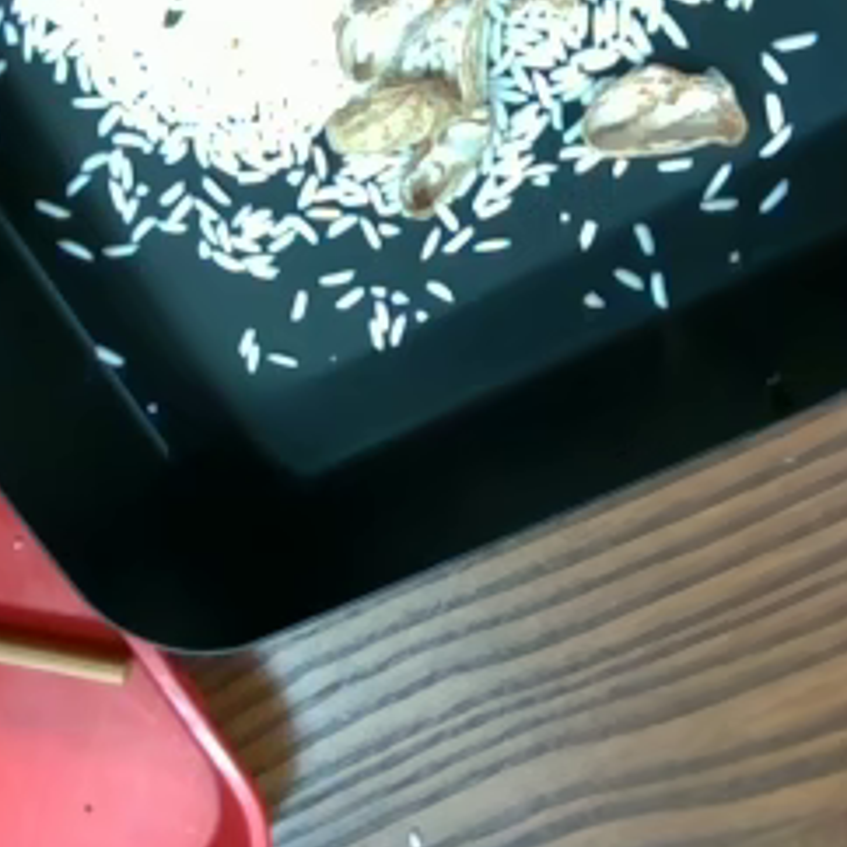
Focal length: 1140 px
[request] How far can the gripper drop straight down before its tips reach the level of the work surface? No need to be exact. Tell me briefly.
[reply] To bring its tips level with the work surface, the hand must descend 0.14 metres.
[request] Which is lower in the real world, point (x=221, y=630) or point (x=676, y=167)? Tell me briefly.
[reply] Of point (x=221, y=630) and point (x=676, y=167), point (x=676, y=167) is lower.
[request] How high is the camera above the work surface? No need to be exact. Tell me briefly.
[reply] The lens's height over the work surface is 0.21 metres.
